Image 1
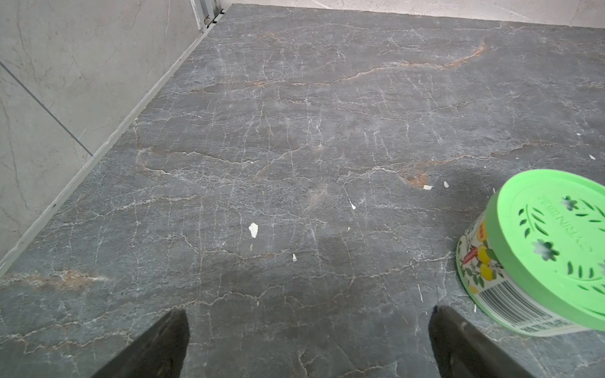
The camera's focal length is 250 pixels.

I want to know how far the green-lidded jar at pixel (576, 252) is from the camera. It's 4 inches away.
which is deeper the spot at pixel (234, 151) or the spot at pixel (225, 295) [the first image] The spot at pixel (234, 151) is farther.
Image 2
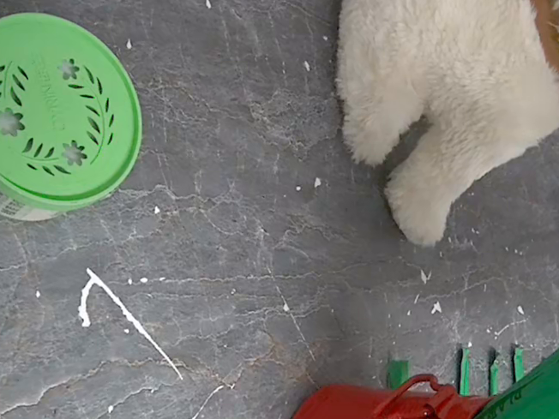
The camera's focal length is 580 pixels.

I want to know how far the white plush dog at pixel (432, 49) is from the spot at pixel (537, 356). Straight line: 11 inches.
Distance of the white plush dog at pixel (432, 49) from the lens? 13 inches, roughly.
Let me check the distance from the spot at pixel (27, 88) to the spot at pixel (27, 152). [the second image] They're about 1 inch apart.
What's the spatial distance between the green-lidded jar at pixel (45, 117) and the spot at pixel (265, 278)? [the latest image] Estimated: 6 inches.
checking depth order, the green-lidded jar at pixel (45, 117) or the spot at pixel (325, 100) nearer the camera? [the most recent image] Should be the green-lidded jar at pixel (45, 117).
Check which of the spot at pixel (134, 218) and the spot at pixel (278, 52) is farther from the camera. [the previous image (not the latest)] The spot at pixel (278, 52), by depth.
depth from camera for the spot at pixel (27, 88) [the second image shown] About 8 inches from the camera.
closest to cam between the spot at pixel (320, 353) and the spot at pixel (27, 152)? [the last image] The spot at pixel (27, 152) is closest.
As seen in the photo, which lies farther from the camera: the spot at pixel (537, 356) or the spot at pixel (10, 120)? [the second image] I think the spot at pixel (537, 356).
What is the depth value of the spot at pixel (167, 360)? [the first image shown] It's about 3 inches away.
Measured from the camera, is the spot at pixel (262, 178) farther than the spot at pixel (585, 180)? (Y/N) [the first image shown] Y
